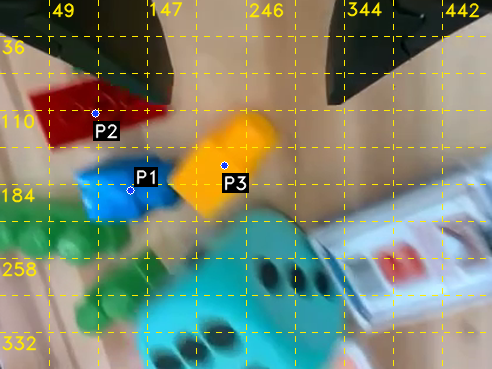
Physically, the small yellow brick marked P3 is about six centimetres in length.
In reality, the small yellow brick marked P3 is three centimetres wide.
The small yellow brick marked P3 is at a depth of nineteen centimetres.
